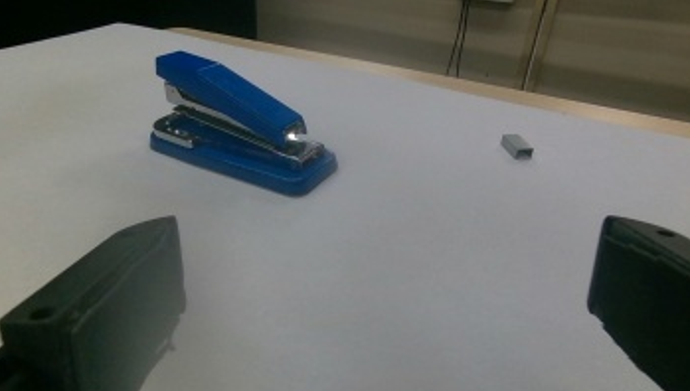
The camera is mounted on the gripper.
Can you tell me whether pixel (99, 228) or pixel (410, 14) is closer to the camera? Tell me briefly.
Pixel (99, 228) is nearer.

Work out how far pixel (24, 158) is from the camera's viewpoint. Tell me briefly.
About 291 millimeters.

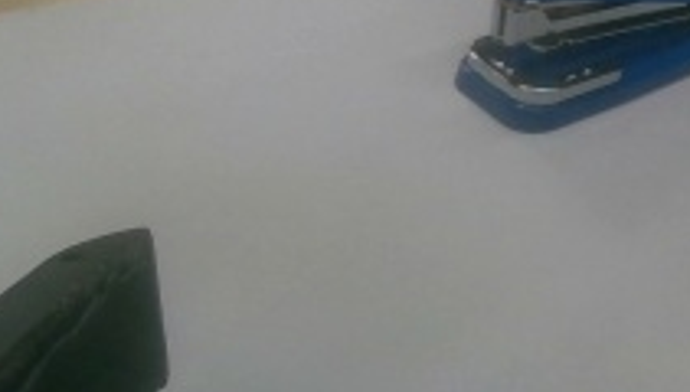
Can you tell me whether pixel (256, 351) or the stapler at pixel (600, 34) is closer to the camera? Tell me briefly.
Pixel (256, 351) is nearer.

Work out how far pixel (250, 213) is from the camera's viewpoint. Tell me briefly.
About 248 millimeters.

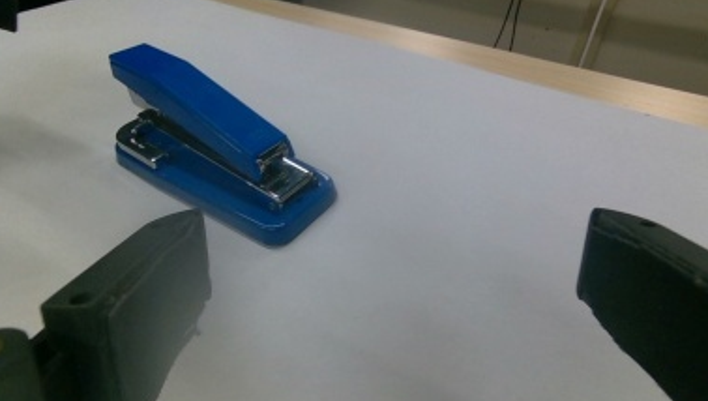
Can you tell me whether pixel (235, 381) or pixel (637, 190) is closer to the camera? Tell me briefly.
Pixel (235, 381) is nearer.

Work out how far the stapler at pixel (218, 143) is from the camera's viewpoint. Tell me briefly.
About 190 millimeters.

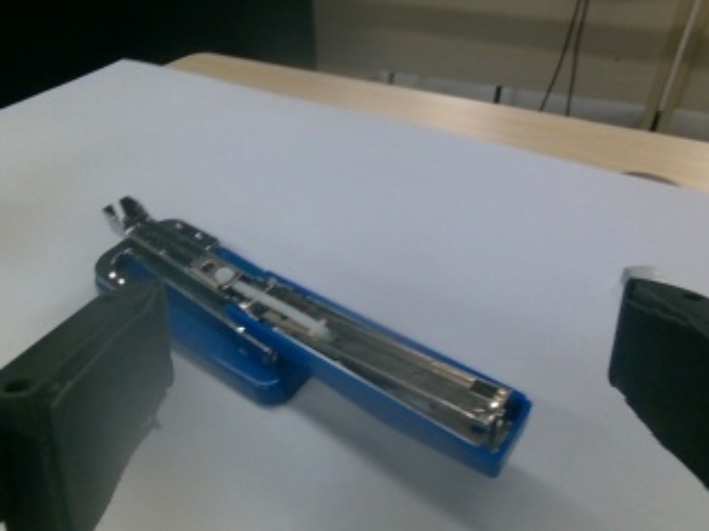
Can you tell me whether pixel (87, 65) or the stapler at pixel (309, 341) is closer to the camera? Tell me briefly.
The stapler at pixel (309, 341) is nearer.

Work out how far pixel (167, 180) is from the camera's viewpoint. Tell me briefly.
About 330 millimeters.

